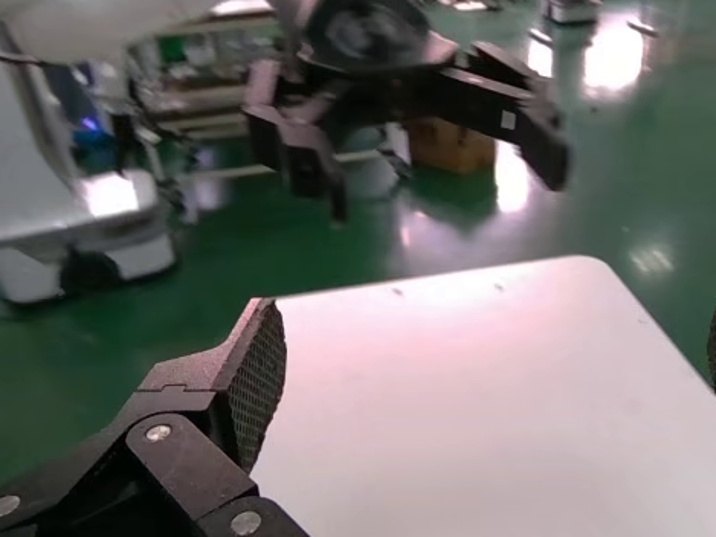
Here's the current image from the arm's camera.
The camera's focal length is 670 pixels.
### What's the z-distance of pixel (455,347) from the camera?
approximately 88.7 centimetres

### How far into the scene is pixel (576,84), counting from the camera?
approximately 376.8 centimetres

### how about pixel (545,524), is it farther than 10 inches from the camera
yes

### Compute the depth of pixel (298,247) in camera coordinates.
approximately 250.4 centimetres

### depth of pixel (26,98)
approximately 194.3 centimetres

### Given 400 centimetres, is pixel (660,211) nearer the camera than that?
yes

